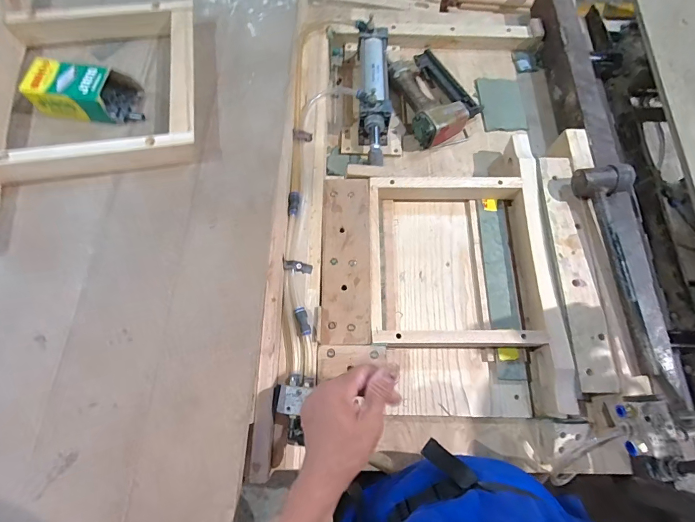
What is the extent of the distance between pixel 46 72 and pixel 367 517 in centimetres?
75.3

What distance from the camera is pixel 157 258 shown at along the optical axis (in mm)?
481

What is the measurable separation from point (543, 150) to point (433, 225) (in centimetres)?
30.5

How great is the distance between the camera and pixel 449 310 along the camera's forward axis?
2.021ft

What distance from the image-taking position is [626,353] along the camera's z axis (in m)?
0.527

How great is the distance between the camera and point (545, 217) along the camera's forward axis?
614mm

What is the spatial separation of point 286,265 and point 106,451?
31.2cm

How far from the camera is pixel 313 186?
618 mm

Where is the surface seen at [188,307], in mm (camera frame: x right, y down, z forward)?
(-203, 60, 460)

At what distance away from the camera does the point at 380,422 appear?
1.236ft

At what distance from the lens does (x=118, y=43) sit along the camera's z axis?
2.052 feet

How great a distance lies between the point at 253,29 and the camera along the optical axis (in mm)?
638

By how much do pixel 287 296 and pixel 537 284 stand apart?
400 millimetres

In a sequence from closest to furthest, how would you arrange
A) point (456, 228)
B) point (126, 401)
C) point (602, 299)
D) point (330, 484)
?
1. point (330, 484)
2. point (126, 401)
3. point (602, 299)
4. point (456, 228)

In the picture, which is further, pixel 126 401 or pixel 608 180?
pixel 608 180

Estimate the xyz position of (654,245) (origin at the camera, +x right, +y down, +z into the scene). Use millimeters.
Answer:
(574, -29, 674)

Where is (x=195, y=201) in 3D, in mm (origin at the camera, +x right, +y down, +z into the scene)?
(-217, -85, 513)

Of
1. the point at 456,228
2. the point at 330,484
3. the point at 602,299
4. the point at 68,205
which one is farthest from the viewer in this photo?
the point at 456,228

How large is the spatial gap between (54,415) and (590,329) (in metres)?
0.727

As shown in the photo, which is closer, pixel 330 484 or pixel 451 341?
pixel 330 484

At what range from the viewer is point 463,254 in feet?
2.124

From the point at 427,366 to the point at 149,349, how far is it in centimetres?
40.5

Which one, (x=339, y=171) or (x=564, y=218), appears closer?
(x=564, y=218)
